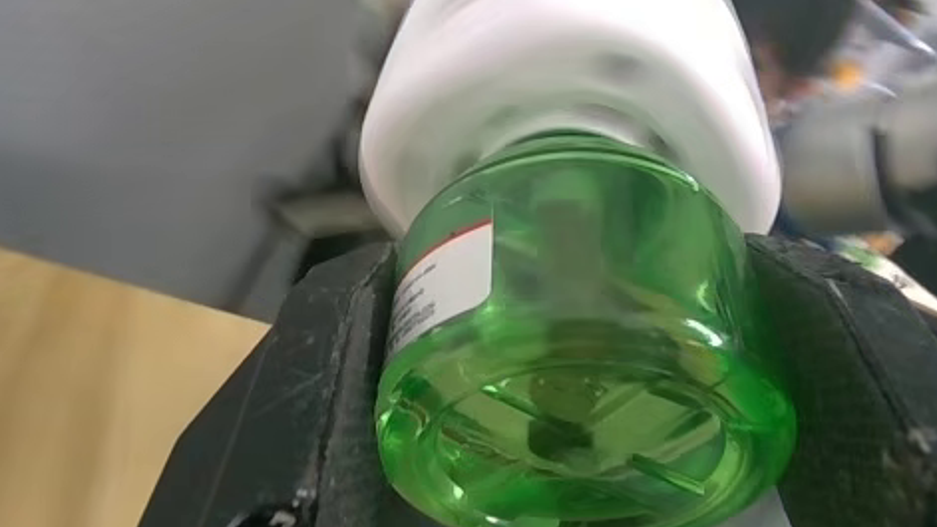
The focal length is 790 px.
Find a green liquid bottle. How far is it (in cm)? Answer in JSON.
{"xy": [563, 317], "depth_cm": 7.0}
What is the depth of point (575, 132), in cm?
9.5
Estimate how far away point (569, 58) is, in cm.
9.8
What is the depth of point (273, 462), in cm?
6.0
